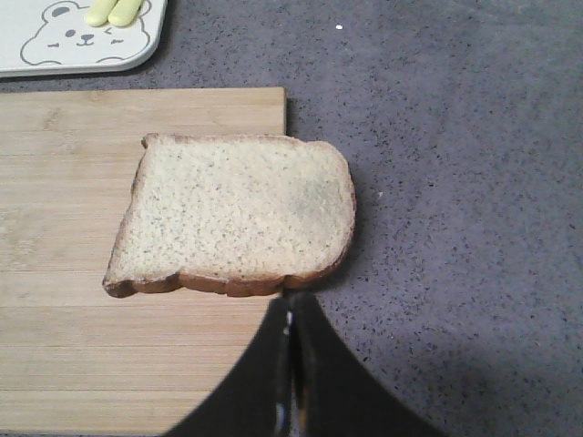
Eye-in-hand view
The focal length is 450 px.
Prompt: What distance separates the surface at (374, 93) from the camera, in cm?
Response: ~36.2 cm

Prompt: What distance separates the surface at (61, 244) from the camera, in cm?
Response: ~28.1 cm

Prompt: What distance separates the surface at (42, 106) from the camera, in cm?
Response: ~34.6 cm

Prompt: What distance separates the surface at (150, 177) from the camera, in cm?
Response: ~28.5 cm

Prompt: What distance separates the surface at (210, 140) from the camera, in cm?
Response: ~29.8 cm

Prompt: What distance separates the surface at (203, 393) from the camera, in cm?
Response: ~22.9 cm

